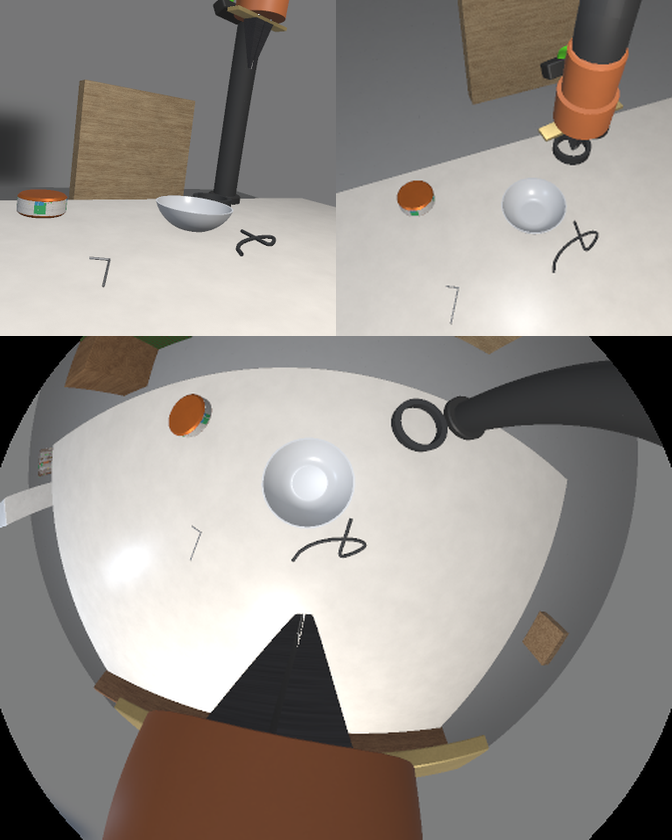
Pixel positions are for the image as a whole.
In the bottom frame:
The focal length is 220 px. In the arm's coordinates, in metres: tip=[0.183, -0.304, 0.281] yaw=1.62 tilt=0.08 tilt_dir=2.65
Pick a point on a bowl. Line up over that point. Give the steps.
Bowl: at (307, 483)
Going straight down, the gripper lands at: (321, 525)
Error right in the image ≈ -0.026 m
Error up in the image ≈ 0.066 m
Image right, in the arm's axes = (cos(yaw), sin(yaw)) = (cos(1.62), sin(1.62)) = (-0.049, 0.999)
Image up, in the arm's axes = (-sin(yaw), cos(yaw)) = (-0.999, -0.049)
Move = error right * image right + error up * image up = -0.026 * (-0.049, 0.999) + 0.066 * (-0.999, -0.049) = (-0.065, -0.029) m
New position = tip + move = (0.183, -0.304) + (-0.065, -0.029) = (0.118, -0.333) m
Length of the move = sqrt((-0.065)^2 + (-0.029)^2) = 0.071 m
Lined up already (within 0.02 m)? 0.071 >= 0.02, so no
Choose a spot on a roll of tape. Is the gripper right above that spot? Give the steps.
Roll of tape: at (433, 415)
Going straight down, the gripper lands at: (321, 525)
Error right in the image ≈ 0.191 m
Error up in the image ≈ 0.215 m
Image right, in the arm's axes = (cos(yaw), sin(yaw)) = (cos(1.62), sin(1.62)) = (-0.049, 0.999)
Image up, in the arm's axes = (-sin(yaw), cos(yaw)) = (-0.999, -0.049)
Move = error right * image right + error up * image up = 0.191 * (-0.049, 0.999) + 0.215 * (-0.999, -0.049) = (-0.224, 0.180) m
New position = tip + move = (0.183, -0.304) + (-0.224, 0.180) = (-0.041, -0.124) m
Length of the move = sqrt((-0.224)^2 + 0.180^2) = 0.287 m
Lined up (within 0.02 m)? 0.287 >= 0.02, so no
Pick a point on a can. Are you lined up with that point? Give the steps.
Can: at (189, 415)
Going straight down, the gripper lands at: (321, 525)
Error right in the image ≈ -0.240 m
Error up in the image ≈ 0.219 m
Image right, in the arm's axes = (cos(yaw), sin(yaw)) = (cos(1.62), sin(1.62)) = (-0.049, 0.999)
Image up, in the arm's axes = (-sin(yaw), cos(yaw)) = (-0.999, -0.049)
Move = error right * image right + error up * image up = -0.240 * (-0.049, 0.999) + 0.219 * (-0.999, -0.049) = (-0.207, -0.250) m
New position = tip + move = (0.183, -0.304) + (-0.207, -0.250) = (-0.024, -0.554) m
Length of the move = sqrt((-0.207)^2 + (-0.250)^2) = 0.325 m
Lined up (within 0.02 m)? 0.325 >= 0.02, so no
